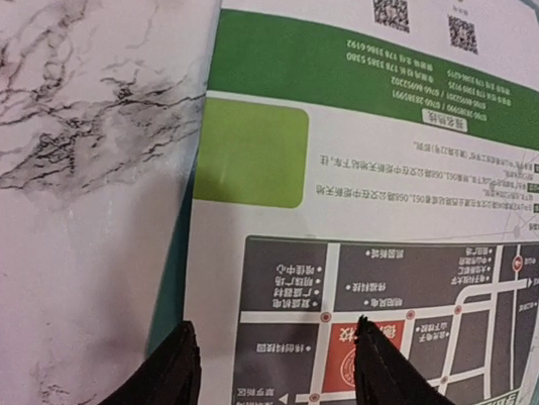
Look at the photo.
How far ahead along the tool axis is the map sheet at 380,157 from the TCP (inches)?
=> 2.7 inches
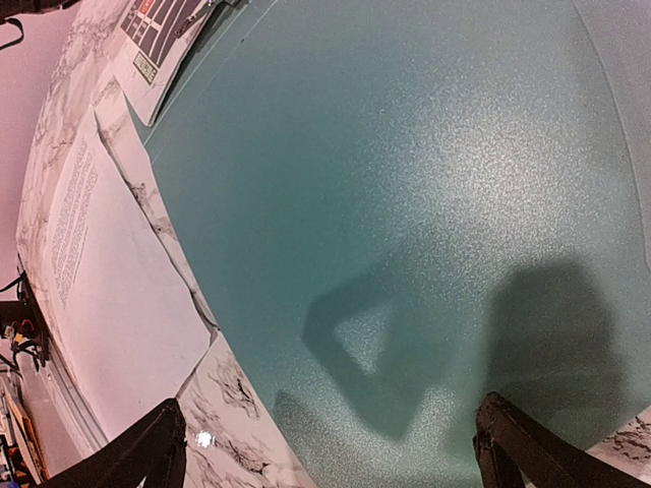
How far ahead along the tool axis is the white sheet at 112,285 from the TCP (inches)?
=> 4.9 inches
